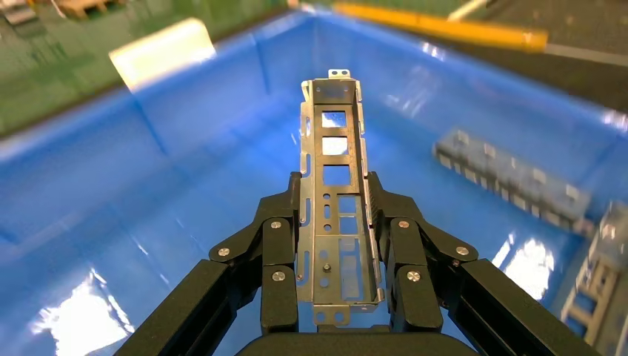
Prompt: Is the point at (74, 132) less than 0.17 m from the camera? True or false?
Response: False.

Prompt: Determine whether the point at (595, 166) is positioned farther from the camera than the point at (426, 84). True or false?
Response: False.

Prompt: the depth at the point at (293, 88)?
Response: 0.366 m.

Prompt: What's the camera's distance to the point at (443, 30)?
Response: 0.515 m.

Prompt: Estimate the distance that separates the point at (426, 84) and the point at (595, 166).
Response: 0.142 m.

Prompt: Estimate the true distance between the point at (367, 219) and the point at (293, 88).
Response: 0.258 m.

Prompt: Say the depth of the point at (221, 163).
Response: 0.296 m.

